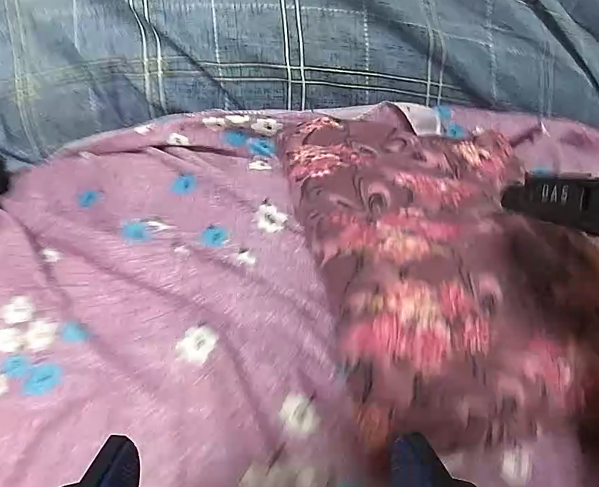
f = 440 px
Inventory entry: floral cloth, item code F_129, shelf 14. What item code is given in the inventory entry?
F_129
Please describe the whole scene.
A maroon cloth with pink and yellowish flowers lies on a purple fabric dotted with blue and white flowers. Blue plaid fabric runs across the top, and a black object with pale lettering pokes in from the right. Two dark gripper tips show at the bottom edge.
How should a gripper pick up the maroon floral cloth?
Pinch a fold gently and lift slowly
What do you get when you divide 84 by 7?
Dividing 84 by 7 gives 12.
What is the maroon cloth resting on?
A purple fabric with blue and white flowers
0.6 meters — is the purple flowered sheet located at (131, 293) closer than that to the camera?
yes
